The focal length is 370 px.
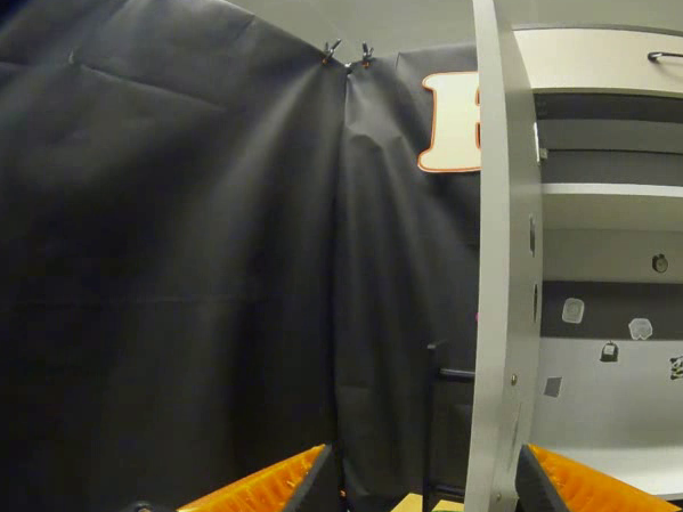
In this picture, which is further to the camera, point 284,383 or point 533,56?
point 284,383

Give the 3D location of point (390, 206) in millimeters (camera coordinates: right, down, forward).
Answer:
(122, -144, 924)

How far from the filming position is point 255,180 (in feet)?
2.415

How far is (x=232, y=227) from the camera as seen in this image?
0.677 meters

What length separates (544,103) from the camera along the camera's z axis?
1.399 ft

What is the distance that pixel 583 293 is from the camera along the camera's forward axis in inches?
20.94

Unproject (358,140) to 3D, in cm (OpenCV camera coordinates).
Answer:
(3.4, -36.4, 97.4)

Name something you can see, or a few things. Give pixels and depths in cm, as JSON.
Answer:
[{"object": "handle", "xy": [682, 57], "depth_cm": 27.1}]

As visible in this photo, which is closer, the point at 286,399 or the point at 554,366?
the point at 554,366

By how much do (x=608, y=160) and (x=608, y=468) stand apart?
0.639m

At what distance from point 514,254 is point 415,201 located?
0.730 meters

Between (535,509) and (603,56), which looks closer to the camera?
(535,509)

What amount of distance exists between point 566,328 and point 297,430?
0.622 metres

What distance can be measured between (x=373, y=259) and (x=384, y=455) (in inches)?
23.87

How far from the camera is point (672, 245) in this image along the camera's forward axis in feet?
1.461

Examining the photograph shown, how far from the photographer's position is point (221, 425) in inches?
22.58

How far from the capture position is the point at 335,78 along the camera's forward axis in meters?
1.003

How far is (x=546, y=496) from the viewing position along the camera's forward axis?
0.078 metres
